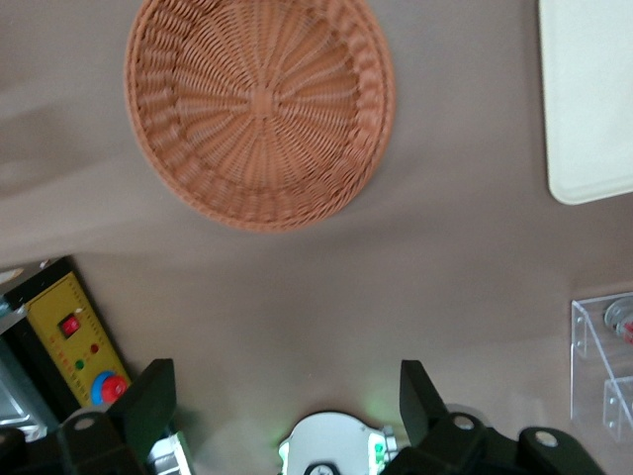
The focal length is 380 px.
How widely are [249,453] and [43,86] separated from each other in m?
0.668

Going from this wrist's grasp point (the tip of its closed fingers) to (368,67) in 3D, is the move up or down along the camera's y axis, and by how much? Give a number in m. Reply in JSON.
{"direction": "up", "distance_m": 0.237}

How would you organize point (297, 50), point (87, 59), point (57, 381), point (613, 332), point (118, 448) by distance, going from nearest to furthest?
point (118, 448) → point (297, 50) → point (87, 59) → point (57, 381) → point (613, 332)

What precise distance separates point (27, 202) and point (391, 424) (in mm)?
661

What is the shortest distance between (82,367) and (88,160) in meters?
0.290

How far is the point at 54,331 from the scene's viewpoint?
20.04 inches

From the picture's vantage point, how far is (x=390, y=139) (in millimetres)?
468

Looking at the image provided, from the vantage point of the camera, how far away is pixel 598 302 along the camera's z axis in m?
0.537

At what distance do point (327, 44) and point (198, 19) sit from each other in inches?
5.69

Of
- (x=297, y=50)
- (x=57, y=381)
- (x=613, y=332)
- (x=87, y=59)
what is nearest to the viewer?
(x=297, y=50)

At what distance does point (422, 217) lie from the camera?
0.506 m

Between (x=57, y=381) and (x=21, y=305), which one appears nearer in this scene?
(x=21, y=305)

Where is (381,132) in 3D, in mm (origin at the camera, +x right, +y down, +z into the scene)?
(67, -119, 412)

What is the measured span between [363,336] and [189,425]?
370 mm

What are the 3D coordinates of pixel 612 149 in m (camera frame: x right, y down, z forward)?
(0.351, -0.111, 0.456)

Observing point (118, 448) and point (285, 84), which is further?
point (285, 84)

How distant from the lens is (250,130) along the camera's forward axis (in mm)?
463

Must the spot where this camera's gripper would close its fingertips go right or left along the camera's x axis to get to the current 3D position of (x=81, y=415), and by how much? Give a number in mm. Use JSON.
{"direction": "left", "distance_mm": 57}

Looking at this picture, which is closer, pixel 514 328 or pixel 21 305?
pixel 21 305

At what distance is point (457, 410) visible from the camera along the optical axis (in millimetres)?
635

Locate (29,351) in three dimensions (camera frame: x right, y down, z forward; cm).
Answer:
(-36.2, 13.6, 47.6)

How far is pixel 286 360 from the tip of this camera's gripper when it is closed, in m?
0.477

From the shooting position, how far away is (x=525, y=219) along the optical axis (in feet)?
1.633

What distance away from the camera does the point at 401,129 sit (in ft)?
1.519

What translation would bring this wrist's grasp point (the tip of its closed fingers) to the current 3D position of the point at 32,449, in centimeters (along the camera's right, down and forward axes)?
(-6.3, 0.2, -6.3)

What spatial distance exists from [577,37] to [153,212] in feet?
1.807

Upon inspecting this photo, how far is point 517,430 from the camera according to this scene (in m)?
0.646
